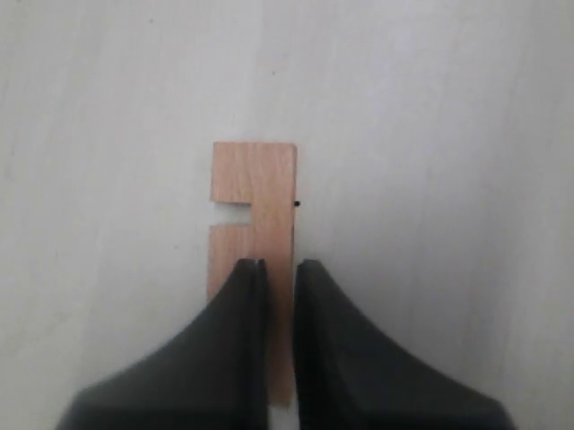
Depth of the spot located at x=255, y=175 from the viewer? Approximately 12.1 centimetres
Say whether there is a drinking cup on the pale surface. No, there is no drinking cup on the pale surface.
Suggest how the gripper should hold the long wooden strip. Pinch it gently by its long sides
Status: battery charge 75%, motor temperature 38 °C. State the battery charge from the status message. The battery charge is 75%.
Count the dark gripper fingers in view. Two
